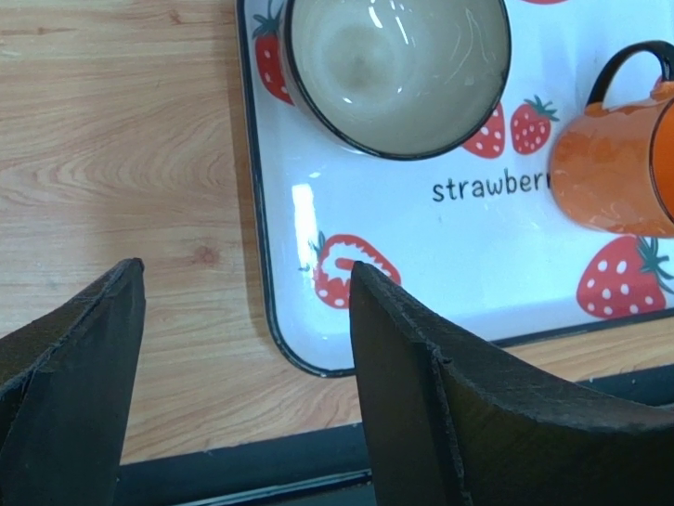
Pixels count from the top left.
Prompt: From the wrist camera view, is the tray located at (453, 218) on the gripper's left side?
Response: no

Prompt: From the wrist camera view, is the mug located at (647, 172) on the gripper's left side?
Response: no

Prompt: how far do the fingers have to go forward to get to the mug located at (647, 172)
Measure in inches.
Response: 5.8 in

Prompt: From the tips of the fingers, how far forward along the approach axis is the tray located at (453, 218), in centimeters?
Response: 16.6 cm

